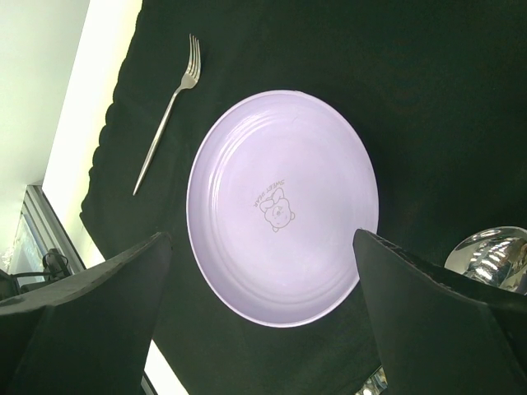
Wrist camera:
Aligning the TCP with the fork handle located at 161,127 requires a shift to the left.
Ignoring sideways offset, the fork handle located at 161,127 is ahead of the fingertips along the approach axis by 0.246 m.
